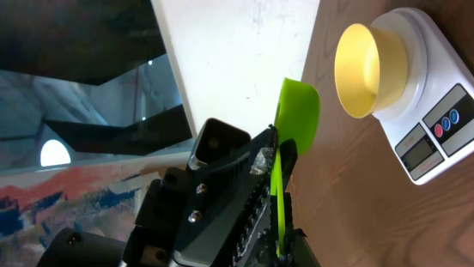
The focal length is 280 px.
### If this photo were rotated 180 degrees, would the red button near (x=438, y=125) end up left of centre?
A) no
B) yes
B

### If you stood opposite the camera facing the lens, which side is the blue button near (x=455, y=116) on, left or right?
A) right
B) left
B

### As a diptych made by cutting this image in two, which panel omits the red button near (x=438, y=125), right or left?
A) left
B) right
A

